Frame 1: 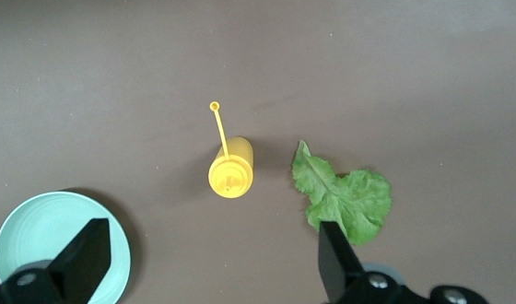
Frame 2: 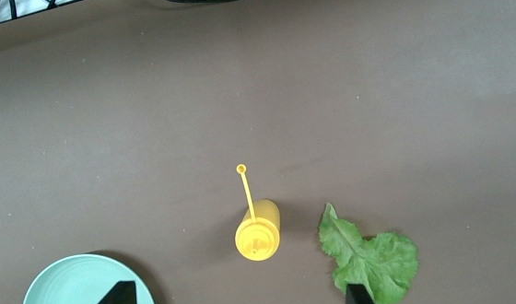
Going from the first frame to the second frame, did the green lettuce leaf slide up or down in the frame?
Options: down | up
down
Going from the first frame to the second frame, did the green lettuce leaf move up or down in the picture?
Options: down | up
down
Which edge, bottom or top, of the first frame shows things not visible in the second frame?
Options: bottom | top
bottom
